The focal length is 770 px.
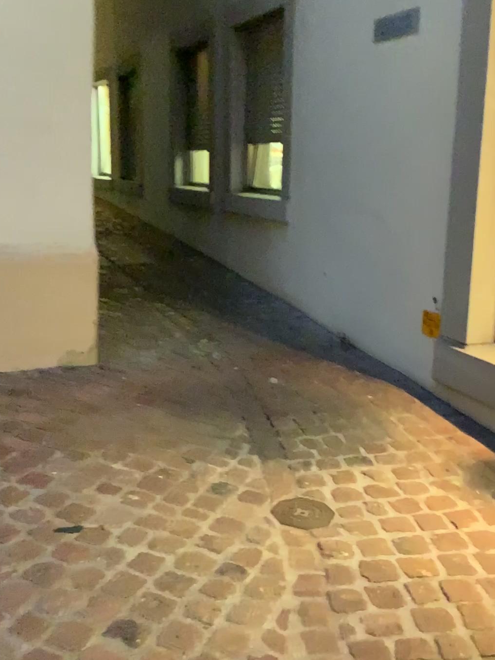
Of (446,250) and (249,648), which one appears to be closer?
(249,648)

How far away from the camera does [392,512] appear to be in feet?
8.05

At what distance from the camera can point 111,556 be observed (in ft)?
6.88

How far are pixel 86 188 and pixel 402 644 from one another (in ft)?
7.80

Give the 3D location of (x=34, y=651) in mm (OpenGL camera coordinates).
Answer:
(-466, -705, -1711)

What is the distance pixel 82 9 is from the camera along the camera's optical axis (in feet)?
10.9

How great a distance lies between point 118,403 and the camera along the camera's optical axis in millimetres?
3150

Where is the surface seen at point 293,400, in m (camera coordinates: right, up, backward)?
(0.20, -0.31, -3.37)

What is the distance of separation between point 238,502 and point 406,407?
112cm

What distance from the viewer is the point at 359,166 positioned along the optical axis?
3.98 metres

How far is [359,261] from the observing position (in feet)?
13.3

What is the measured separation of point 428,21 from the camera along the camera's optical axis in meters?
3.33

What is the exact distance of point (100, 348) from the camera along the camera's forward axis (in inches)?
153

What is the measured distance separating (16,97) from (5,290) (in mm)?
817

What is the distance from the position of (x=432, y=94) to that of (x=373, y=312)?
1.14 metres

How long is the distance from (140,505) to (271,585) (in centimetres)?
53

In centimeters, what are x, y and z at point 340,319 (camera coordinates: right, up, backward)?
(52, 6, -428)

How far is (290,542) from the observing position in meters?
2.27

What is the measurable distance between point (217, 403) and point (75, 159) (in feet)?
4.08
